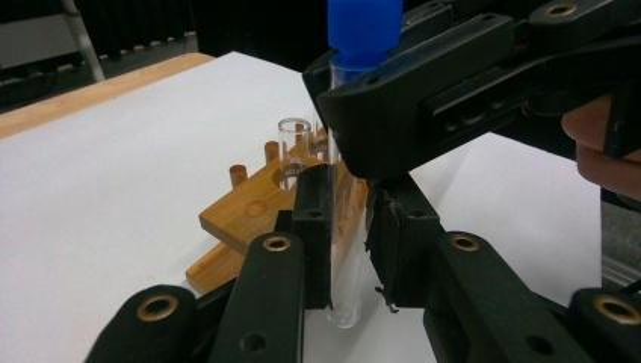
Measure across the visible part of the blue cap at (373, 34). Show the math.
Real size ≈ 1.4 cm
Edges: (328, 34), (399, 34)
Size in the image = 399 - 328 = 71 px
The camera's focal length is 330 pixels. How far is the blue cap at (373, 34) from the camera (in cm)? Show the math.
Distance = focal length · real size / size in the image = 330 · 1.4 / 71 = 6.5 cm
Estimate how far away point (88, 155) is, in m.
0.303
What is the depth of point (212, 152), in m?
0.318
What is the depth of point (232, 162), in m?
0.307
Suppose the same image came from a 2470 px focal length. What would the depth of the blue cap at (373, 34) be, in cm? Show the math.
Distance = focal length · real size / size in the image = 2470 · 1.4 / 71 = 48.7 cm
